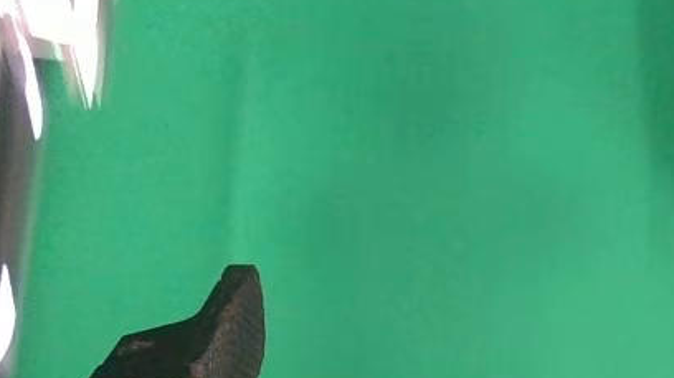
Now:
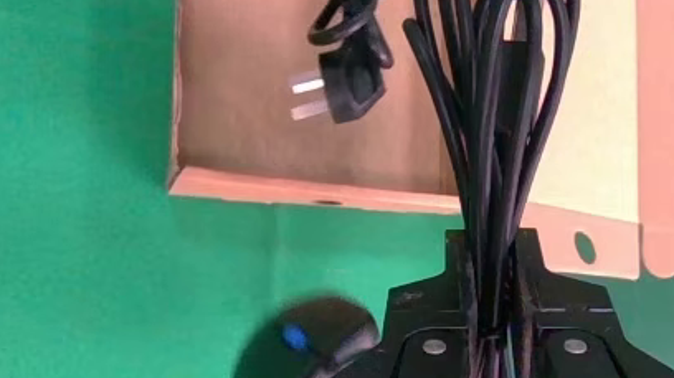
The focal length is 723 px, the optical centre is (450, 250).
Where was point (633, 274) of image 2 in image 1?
out of view
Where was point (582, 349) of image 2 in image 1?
on the gripper
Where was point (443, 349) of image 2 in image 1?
on the gripper
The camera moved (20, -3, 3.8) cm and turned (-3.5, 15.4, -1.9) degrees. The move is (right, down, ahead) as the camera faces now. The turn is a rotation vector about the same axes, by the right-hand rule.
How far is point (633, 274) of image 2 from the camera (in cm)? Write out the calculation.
In image 1: out of view, so can't triangulate
Depth by eye ≈ 54.2 cm
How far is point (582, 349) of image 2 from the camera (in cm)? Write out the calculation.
In image 1: it moves with the camera, so can't triangulate
Depth by eye ≈ 11.4 cm
